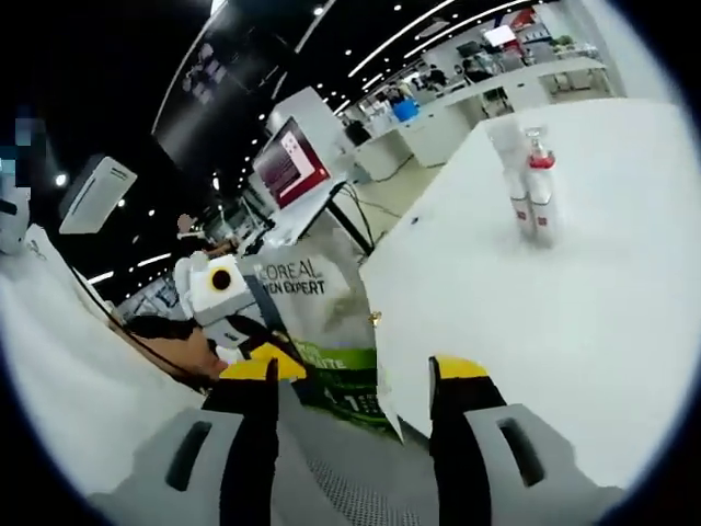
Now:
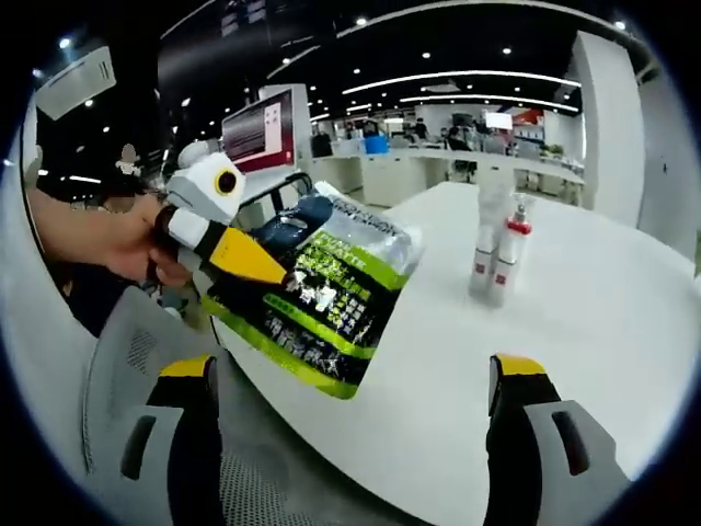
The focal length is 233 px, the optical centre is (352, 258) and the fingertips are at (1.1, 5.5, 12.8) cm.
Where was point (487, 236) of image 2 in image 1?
[516, 182]
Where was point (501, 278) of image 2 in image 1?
[542, 220]
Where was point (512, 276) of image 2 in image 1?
[552, 214]
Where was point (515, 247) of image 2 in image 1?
[544, 184]
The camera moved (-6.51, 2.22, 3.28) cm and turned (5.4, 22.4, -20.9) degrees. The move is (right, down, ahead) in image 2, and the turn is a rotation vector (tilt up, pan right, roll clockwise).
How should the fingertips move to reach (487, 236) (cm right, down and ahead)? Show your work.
Same point in image 1: (516, 182)
Lens distortion: too large to triangulate
Estimated depth ~ 29.8 cm
Right of the camera ~ 19.8 cm
Down from the camera ~ -3.3 cm
Offset = (right, down, depth) - fingertips = (19.8, -3.3, 29.8) - (1.1, 5.5, 12.8) = (18.7, -8.8, 17.0) cm
Would closing now pinch that exact spot? no
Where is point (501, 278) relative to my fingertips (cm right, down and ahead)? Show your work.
Same point in image 1: (542, 220)
Lens distortion: too large to triangulate
Estimated depth ~ 28.7 cm
Right of the camera ~ 21.5 cm
Down from the camera ~ 2.9 cm
Offset = (right, down, depth) - fingertips = (21.5, 2.9, 28.7) - (1.1, 5.5, 12.8) = (20.4, -2.6, 15.9) cm
Would closing now pinch that exact spot? no
